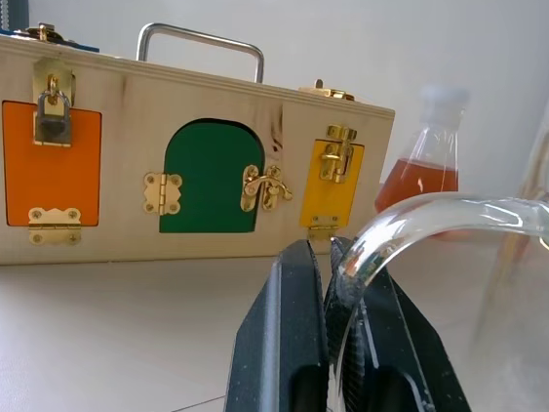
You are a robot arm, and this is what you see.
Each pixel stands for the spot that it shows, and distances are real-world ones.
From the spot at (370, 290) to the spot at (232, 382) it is 2.9 centimeters.
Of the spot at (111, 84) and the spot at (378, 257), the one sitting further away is the spot at (111, 84).
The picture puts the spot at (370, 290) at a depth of 6.9 centimeters.
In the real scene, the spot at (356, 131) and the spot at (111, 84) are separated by 17.9 centimeters, point to point.
